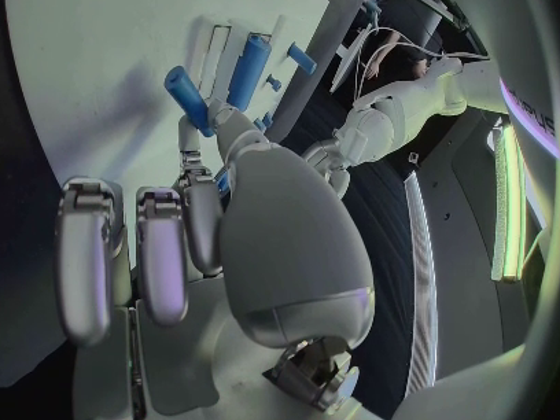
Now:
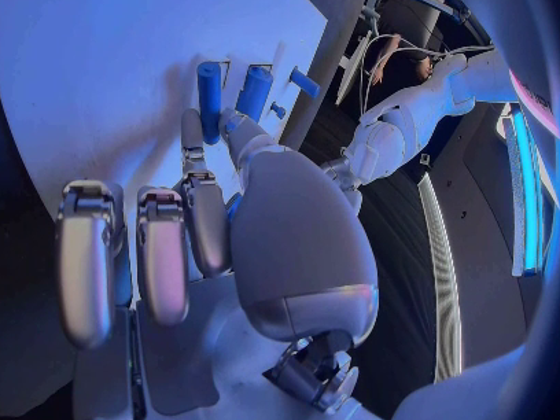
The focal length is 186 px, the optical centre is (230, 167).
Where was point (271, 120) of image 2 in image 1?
[266, 92]
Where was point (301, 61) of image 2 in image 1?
[300, 37]
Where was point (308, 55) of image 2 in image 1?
[307, 33]
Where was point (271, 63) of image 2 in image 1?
[270, 34]
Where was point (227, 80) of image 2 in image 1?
[227, 44]
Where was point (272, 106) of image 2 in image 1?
[268, 78]
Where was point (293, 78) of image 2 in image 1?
[291, 53]
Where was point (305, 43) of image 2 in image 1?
[305, 22]
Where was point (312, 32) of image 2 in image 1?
[313, 11]
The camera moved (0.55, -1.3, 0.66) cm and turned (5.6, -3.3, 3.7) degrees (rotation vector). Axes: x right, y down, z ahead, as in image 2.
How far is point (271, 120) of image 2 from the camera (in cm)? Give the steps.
In image 1: (266, 92)
Lens distortion: too large to triangulate
Estimated depth ≈ 27.9 cm
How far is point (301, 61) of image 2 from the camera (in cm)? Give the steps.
In image 1: (300, 37)
Lens distortion: too large to triangulate
Estimated depth ≈ 25.6 cm
